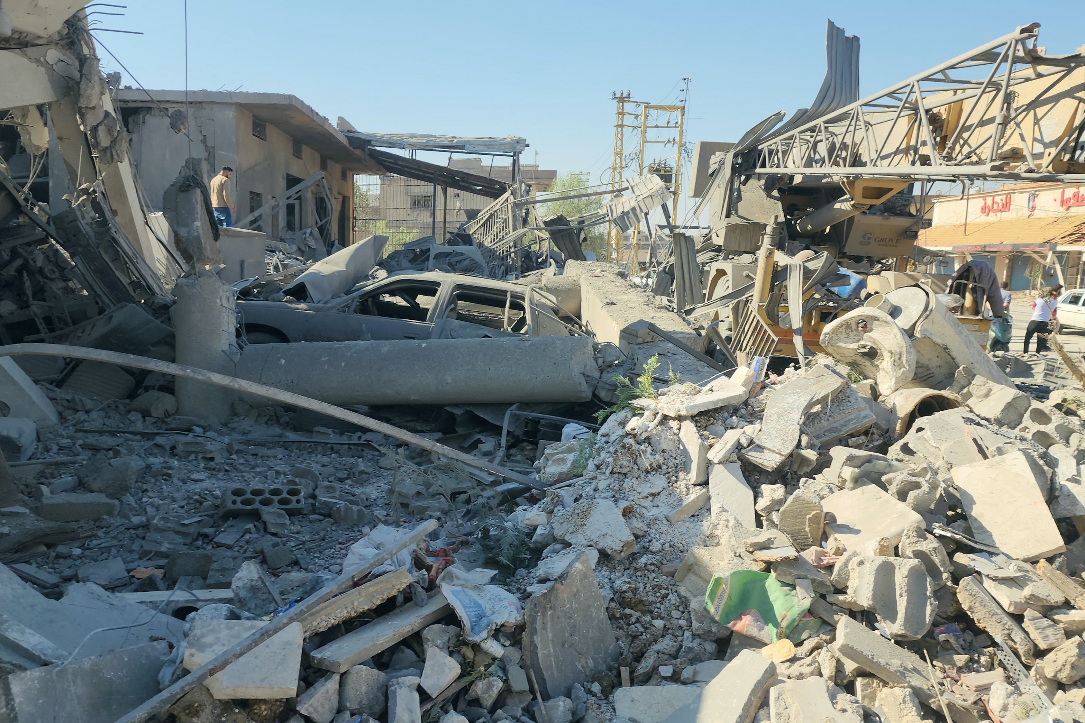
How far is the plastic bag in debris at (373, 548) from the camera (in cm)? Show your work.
Edge pixels: (342, 566), (414, 566)
Actual size ≈ 36.7 cm
Size in the image = 414 - 342 = 72 px
Focal length ≈ 720 px
Distance = focal length · actual size / size in the image = 720 · 36.7 / 72 = 367.0 cm
